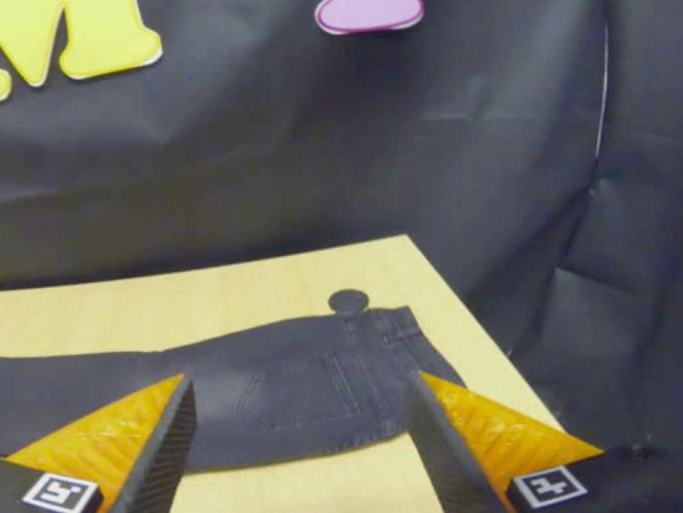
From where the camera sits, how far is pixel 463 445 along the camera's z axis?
0.10 meters

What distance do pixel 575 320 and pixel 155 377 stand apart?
85.7 cm

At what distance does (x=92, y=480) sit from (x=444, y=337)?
439 mm

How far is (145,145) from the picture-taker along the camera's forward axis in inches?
20.12

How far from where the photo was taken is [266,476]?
32.7 centimetres

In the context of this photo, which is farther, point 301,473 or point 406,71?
point 406,71

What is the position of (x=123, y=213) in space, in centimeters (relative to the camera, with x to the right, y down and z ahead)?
(-31.8, -6.5, 56.4)

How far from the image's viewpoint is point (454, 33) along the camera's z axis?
1.789 feet

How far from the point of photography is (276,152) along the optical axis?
0.58 m

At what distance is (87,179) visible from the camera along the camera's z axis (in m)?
0.51

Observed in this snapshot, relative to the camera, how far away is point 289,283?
0.61 m

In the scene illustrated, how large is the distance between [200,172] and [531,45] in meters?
0.58

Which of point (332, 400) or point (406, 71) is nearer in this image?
point (332, 400)

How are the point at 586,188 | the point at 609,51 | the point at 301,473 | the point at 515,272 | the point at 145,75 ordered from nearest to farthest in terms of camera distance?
the point at 301,473, the point at 145,75, the point at 609,51, the point at 586,188, the point at 515,272

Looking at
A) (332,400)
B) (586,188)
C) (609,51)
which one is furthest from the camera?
(586,188)

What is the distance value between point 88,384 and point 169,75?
0.44 meters

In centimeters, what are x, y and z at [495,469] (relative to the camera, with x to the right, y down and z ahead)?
(3.9, 6.1, 8.9)

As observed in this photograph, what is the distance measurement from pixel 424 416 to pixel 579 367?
964 millimetres

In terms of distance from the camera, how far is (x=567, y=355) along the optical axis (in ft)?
2.95

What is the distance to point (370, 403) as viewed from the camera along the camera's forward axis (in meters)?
0.39

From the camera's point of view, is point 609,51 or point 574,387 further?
point 574,387

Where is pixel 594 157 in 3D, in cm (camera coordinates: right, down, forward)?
(48.4, -19.2, 68.4)

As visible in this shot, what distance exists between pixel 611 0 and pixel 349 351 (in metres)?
0.75
